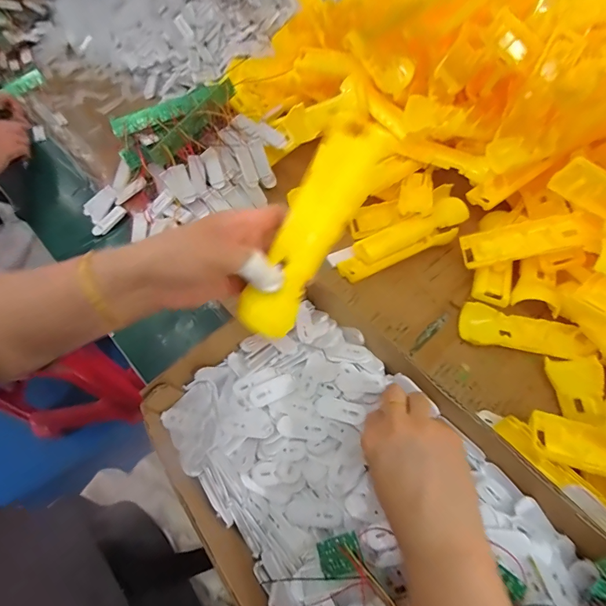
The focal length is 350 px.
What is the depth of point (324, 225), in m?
0.249
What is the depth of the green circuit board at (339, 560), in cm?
28.3
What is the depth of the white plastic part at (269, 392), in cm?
35.9
